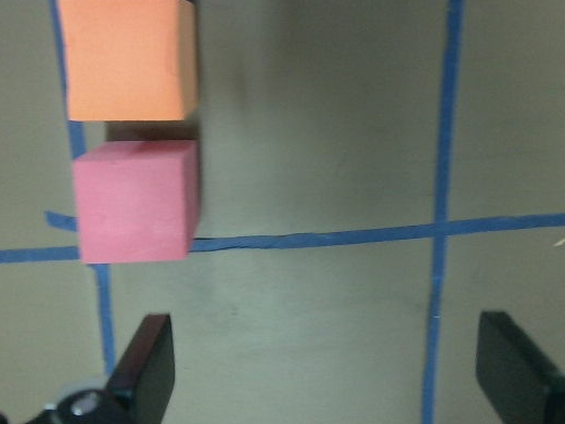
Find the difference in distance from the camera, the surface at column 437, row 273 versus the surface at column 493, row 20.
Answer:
0.056 meters
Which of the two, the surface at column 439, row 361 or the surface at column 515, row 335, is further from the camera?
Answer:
The surface at column 439, row 361
